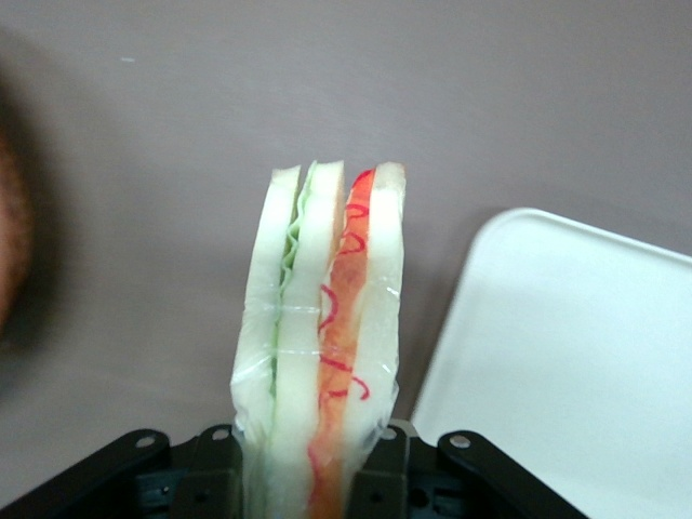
Relative to the camera, the sandwich seen at (324, 335) sits at a depth of 11.5 centimetres.
The distance between the lens and the spot at (182, 68) is 26.3 centimetres.
A straight line from the sandwich seen at (324, 335) to the cream tray seen at (563, 356) would be 23.2 centimetres long.
The cream tray seen at (563, 356) sits 28.4 centimetres from the camera.
Measured point to point, the spot at (425, 496) and the spot at (12, 244) are 25.9 centimetres apart.
